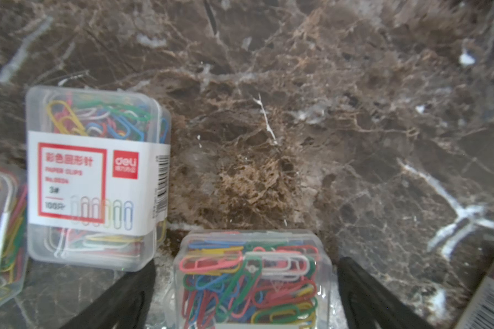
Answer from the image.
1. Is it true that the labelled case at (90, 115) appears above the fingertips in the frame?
Yes.
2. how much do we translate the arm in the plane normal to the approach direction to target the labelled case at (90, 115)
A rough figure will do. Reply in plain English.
Pointing the fingers straight at the labelled case at (90, 115) calls for a shift of 2 in to the left and 3 in up.
